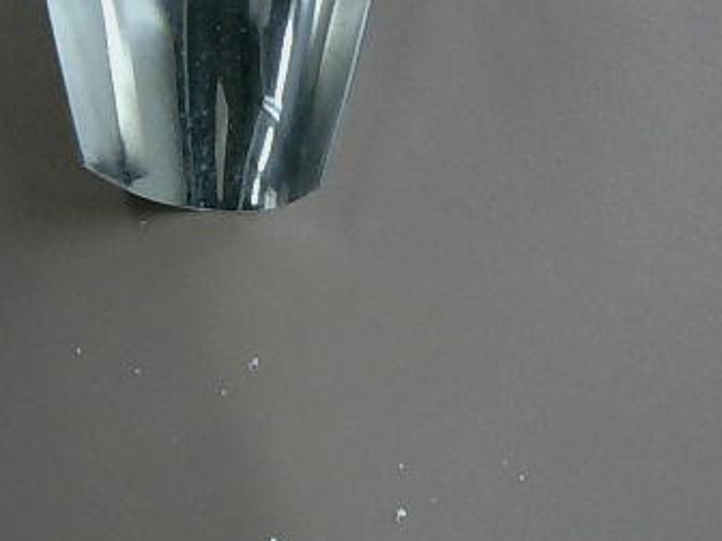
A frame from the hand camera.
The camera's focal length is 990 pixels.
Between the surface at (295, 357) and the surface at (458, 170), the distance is 7.5 centimeters.
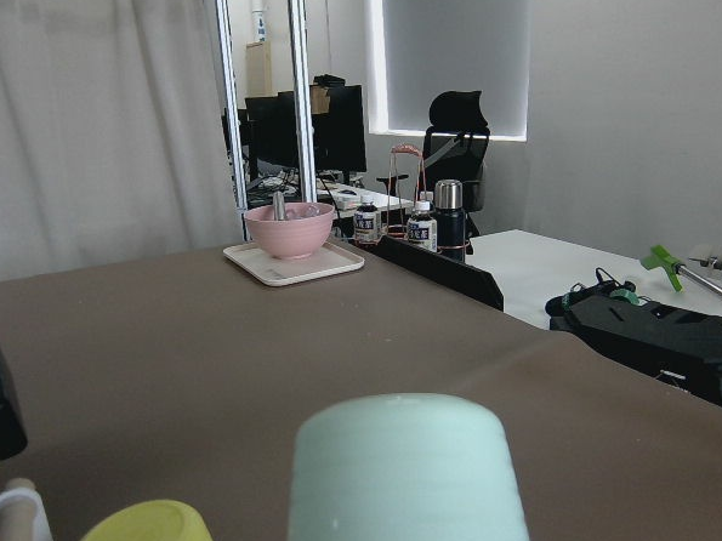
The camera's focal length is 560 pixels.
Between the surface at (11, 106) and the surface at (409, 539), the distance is 182.7 centimeters.
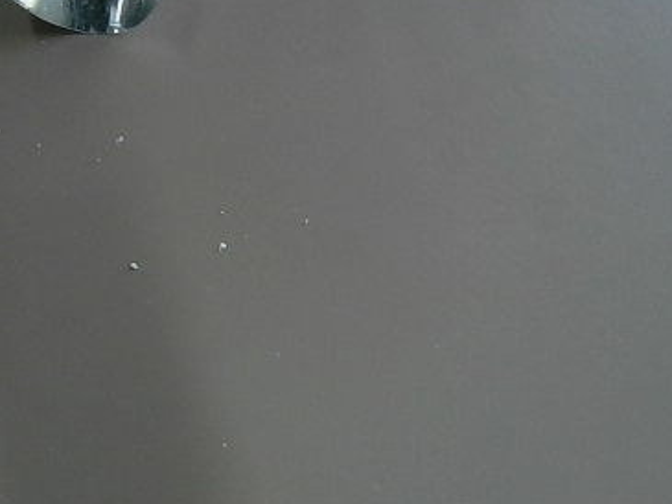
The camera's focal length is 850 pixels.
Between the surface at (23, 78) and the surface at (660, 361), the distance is 30.3 centimeters.
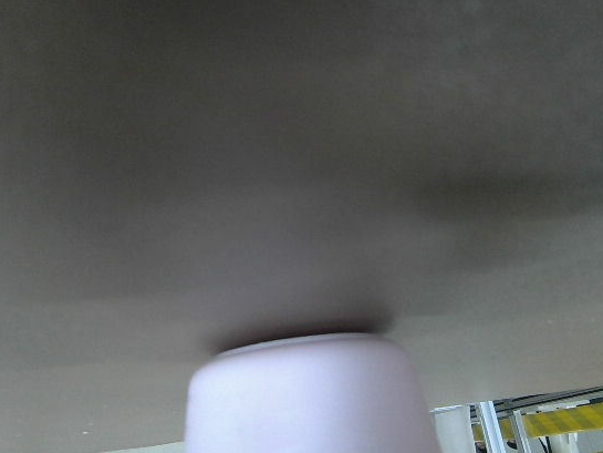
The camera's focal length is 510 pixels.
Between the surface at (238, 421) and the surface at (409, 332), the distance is 5.8 centimeters.
